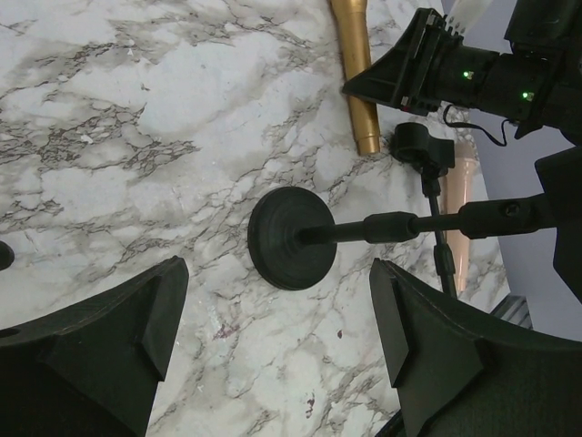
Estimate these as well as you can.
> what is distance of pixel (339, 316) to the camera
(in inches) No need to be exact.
About 16 in.
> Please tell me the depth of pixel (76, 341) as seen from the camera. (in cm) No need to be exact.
About 7 cm.
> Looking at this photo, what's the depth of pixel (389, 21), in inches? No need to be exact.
About 21 in.
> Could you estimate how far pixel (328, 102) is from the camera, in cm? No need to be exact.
About 44 cm.
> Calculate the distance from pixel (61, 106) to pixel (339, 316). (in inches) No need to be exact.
About 13 in.
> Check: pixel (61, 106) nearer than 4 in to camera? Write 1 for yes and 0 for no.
0
